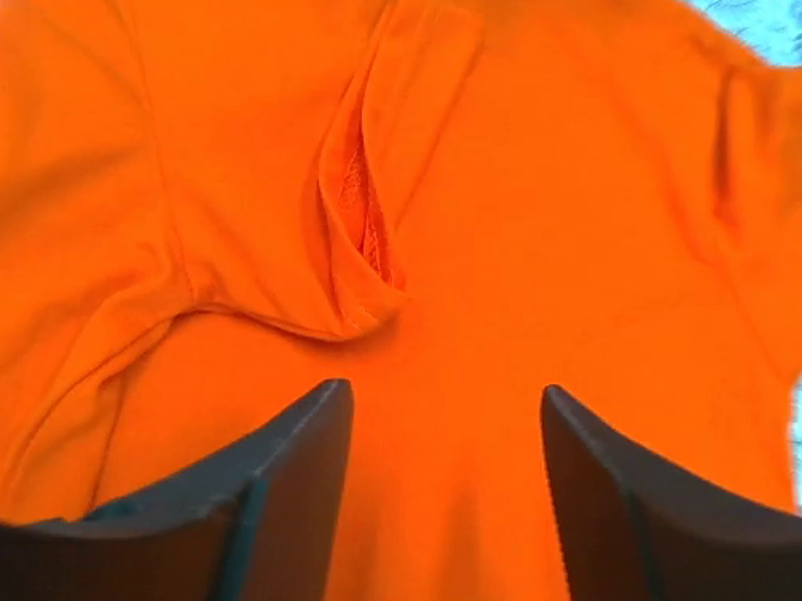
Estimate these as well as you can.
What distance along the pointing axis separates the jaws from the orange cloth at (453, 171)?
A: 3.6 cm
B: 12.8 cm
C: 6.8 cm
B
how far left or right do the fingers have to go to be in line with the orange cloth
Right 0.3 cm.
